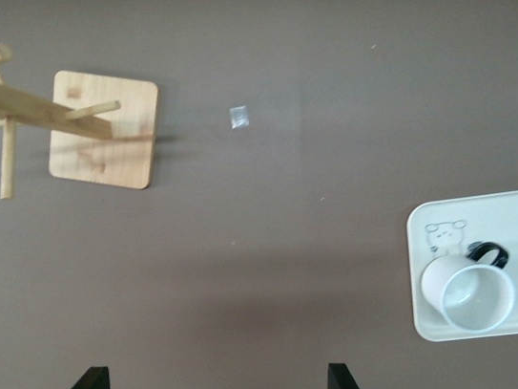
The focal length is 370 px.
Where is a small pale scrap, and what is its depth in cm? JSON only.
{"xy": [239, 119], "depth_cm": 55.2}
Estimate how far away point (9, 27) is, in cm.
55.6
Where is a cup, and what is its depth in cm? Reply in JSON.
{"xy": [471, 291], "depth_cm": 56.5}
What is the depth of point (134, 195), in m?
0.581
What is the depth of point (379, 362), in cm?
59.1
